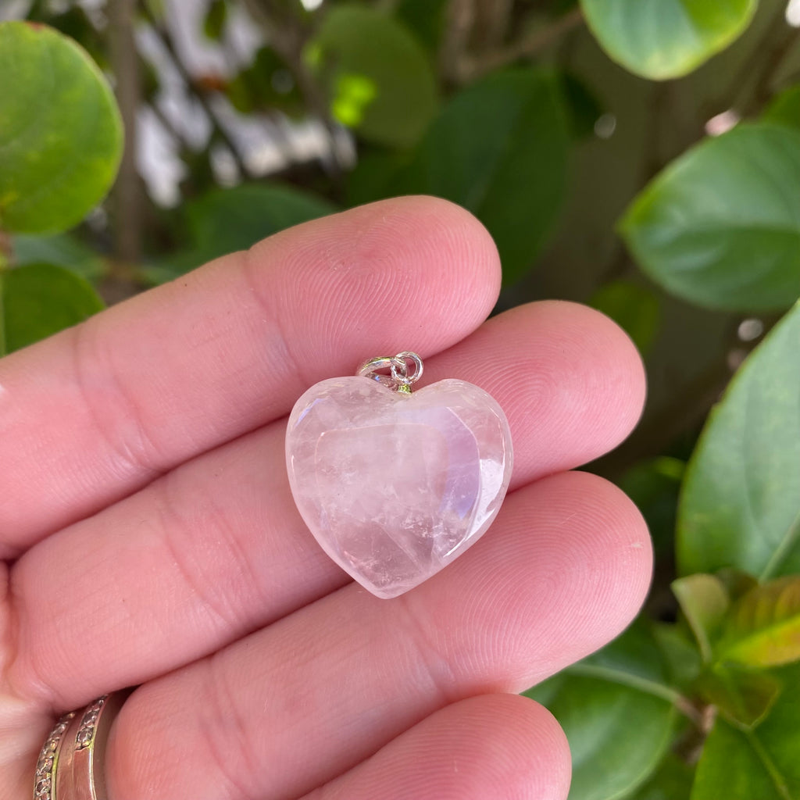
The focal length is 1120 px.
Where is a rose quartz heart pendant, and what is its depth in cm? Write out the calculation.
Position in the image: (397, 473)
Edges: (289, 478), (509, 469)
Apparent span = sqrt((509 - 289)^2 + (478 - 469)^2) = 220 px
Actual span: about 2.0 cm
Distance = focal length * actual span / apparent span = 1120 * 2.0 / 220 = 10.2 cm
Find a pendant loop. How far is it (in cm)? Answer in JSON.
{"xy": [394, 369], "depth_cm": 10.8}
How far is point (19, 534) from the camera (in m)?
0.115
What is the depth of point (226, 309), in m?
0.110
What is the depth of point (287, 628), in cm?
10.7
